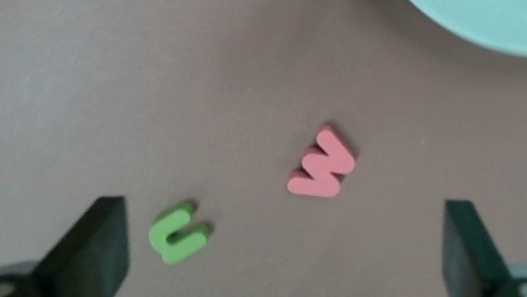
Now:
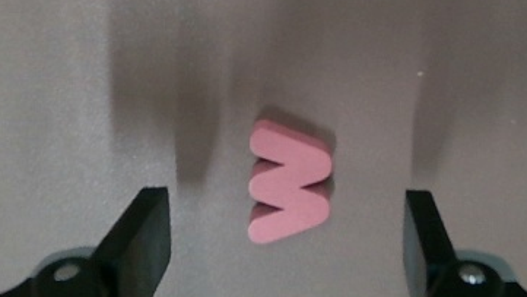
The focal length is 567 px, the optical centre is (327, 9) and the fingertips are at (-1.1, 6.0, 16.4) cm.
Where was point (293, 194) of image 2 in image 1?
[324, 174]
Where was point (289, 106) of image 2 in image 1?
[347, 126]
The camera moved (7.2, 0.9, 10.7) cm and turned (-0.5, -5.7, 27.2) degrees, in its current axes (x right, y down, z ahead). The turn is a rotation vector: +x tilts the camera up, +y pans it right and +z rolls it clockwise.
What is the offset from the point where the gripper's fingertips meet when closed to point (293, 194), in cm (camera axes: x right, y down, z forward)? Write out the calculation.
Same point in image 1: (324, 174)
Lens distortion: small
With the camera's turn undone = (324, 174) rotated by (0.5, 5.7, -27.2) degrees = (454, 140)
Disparity in x = 454 - 293 = 161 px
Pixels from centre = 454 - 327 = 127 px
Depth = (focal length · move right - pixels from centre · move ahead) / disparity = (567 · 7.2 - 127 · 10.7) / 161 = (4082.4 - 1358.9) / 161 = 2723.5 / 161 = 16.9 cm
Right of the camera = (x - centre x) · depth / focal length = (293 - 327) · 16.9 / 567 = -1.0 cm
Down from the camera = (y - centre y) · depth / focal length = (194 - 9) · 16.9 / 567 = 5.5 cm
From the fingertips = (right, down, depth) - fingertips = (-1.0, 5.5, 16.9) - (-1.1, 6.0, 16.4) = (0.1, -0.5, 0.5) cm
Between the fingers? maybe
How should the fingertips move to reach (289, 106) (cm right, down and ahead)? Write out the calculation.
Same point in image 1: (347, 126)
Lens distortion: small
With the camera's turn undone = (347, 126) rotated by (0.5, 5.7, -27.2) degrees = (453, 87)
Disparity in x = 453 - 289 = 164 px
Pixels from centre = 453 - 327 = 126 px
Depth = (focal length · move right - pixels from centre · move ahead) / disparity = (567 · 7.2 - 126 · 10.7) / 164 = (4082.4 - 1348.2) / 164 = 2734.2 / 164 = 16.7 cm
Right of the camera = (x - centre x) · depth / focal length = (289 - 327) · 16.7 / 567 = -1.1 cm
Down from the camera = (y - centre y) · depth / focal length = (106 - 9) · 16.7 / 567 = 2.9 cm
From the fingertips = (right, down, depth) - fingertips = (-1.1, 2.9, 16.7) - (-1.1, 6.0, 16.4) = (0.0, -3.1, 0.3) cm
Between the fingers? no
